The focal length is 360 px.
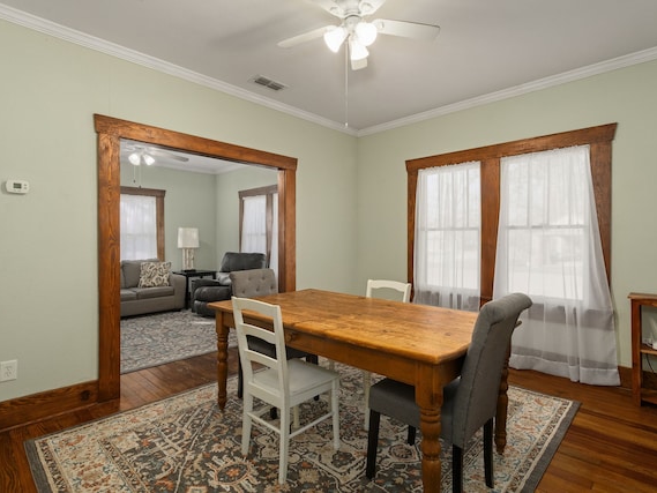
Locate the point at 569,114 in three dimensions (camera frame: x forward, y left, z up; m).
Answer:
(3.16, -2.19, 1.19)

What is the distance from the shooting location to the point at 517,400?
273 cm

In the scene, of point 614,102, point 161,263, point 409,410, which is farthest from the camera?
point 161,263

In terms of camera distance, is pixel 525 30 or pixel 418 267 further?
pixel 418 267

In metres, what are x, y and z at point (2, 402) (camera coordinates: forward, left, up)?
(2.39, 2.11, -1.01)

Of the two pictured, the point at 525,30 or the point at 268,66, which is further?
the point at 268,66

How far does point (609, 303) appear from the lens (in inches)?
117

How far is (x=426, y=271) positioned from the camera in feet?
13.6

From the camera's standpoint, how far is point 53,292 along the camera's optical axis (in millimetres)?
2587

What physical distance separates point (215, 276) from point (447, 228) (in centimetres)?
482

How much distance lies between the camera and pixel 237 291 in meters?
3.93

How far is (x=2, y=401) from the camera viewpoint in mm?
2387

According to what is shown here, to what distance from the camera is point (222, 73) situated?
3263 millimetres

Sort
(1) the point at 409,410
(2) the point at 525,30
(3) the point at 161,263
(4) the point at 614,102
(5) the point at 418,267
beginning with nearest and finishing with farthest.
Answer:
(1) the point at 409,410 → (2) the point at 525,30 → (4) the point at 614,102 → (5) the point at 418,267 → (3) the point at 161,263

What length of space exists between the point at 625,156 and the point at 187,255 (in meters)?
6.84

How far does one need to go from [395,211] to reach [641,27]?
106 inches

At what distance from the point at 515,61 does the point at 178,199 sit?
6394 millimetres

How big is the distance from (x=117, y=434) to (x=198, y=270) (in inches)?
201

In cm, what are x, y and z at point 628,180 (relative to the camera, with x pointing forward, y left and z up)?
(288, -249, 55)

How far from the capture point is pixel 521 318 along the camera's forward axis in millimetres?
3464

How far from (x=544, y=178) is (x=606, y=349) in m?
1.59

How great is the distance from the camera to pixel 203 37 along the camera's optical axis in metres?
2.68

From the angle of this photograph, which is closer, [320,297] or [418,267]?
[320,297]
